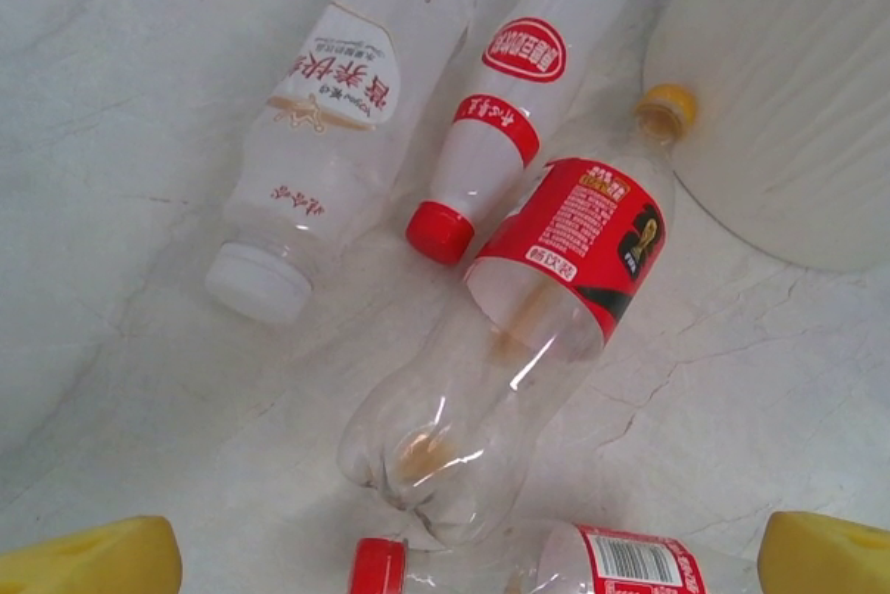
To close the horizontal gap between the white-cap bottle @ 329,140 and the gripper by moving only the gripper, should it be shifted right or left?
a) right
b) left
b
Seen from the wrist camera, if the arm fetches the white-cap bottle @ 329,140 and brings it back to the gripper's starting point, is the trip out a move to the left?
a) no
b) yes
b
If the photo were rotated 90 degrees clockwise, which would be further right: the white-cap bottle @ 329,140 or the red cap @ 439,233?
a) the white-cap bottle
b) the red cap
a
